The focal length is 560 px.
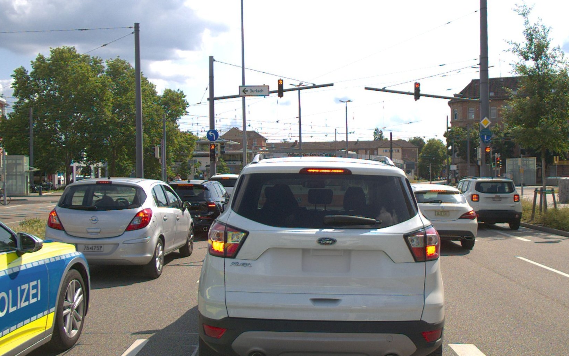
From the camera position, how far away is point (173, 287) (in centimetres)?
792

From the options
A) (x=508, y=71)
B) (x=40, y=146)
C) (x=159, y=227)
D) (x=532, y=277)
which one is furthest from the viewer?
(x=40, y=146)

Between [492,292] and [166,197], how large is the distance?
5309 millimetres

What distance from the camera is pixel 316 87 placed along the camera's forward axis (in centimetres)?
2806

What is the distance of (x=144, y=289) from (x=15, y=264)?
3.91m

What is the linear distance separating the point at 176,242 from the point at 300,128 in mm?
67143

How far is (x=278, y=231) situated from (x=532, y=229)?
1619 cm

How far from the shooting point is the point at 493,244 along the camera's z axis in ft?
44.2

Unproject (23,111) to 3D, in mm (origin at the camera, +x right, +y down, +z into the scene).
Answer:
(-36264, -8878, 79208)

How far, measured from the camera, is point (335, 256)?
3589mm

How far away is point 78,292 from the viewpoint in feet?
16.7

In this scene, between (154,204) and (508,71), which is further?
(508,71)

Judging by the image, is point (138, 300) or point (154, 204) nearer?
point (138, 300)

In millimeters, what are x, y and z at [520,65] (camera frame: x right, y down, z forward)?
(8691, -3965, 20420)

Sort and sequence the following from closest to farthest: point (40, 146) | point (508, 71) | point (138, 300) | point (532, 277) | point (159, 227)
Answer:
point (138, 300), point (159, 227), point (532, 277), point (508, 71), point (40, 146)

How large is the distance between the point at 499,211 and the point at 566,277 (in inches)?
357

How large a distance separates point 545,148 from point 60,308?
19.4 metres

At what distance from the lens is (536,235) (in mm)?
15780

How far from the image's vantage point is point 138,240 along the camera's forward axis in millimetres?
8245

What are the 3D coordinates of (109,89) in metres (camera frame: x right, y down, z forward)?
(-24.33, -11.71, 78.92)

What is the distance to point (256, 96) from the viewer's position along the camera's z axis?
27.8m

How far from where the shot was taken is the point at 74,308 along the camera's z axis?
16.5 ft

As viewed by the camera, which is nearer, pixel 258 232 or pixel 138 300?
pixel 258 232
